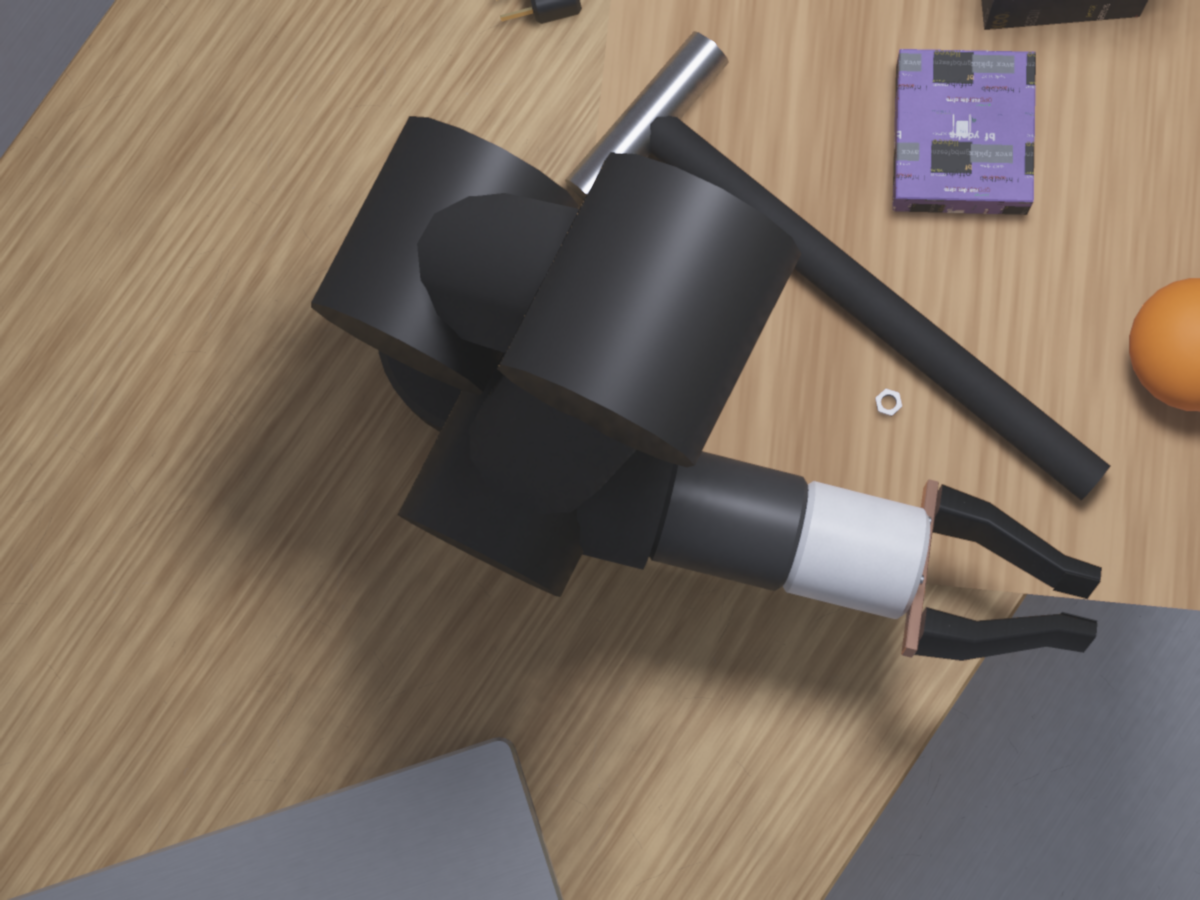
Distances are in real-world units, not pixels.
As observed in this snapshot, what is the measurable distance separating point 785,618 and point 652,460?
17.1 cm

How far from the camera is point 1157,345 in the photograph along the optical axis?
1.162 metres

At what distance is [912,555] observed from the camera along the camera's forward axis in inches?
42.84

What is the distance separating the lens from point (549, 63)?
4.148 ft

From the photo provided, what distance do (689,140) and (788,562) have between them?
268 millimetres

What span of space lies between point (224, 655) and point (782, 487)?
33.8cm

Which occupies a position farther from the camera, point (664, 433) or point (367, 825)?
point (367, 825)

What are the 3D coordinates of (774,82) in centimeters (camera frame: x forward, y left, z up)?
(125.4, -9.8, 20.7)

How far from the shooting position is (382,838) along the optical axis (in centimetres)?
119.5

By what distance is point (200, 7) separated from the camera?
1.282m

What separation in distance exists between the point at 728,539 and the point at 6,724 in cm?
42.9

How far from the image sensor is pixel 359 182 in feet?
4.138

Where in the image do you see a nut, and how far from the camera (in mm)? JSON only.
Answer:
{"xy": [894, 396], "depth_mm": 1218}

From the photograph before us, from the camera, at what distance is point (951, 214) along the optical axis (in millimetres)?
1237

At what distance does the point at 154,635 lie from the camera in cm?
123.1

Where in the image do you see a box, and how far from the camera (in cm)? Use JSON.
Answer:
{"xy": [964, 131], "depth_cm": 121.3}

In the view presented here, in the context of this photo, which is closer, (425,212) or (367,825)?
(425,212)

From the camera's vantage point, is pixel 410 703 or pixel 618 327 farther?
pixel 410 703

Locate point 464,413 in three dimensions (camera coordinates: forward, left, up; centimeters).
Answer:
(108.5, 6.6, 1.8)
